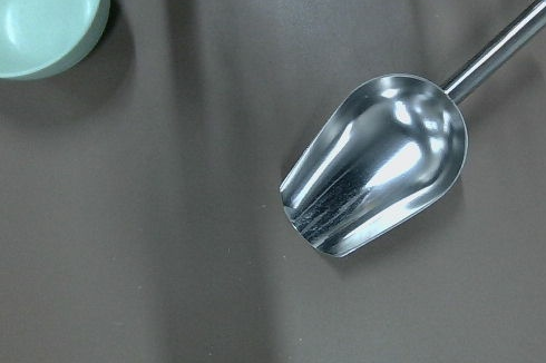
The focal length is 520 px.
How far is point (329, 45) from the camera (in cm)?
41.0
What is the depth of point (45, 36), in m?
0.412
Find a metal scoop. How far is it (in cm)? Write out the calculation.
Location: (377, 164)
Edge pixels: (396, 74), (460, 173)
Size in pixels = sqrt((460 - 396)**2 + (173 - 74)**2) = 118 px
Actual size ~ 8.2 cm
Depth = focal length * actual size / size in pixels = 520 * 8.2 / 118 = 36.1 cm
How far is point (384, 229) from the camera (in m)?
0.368
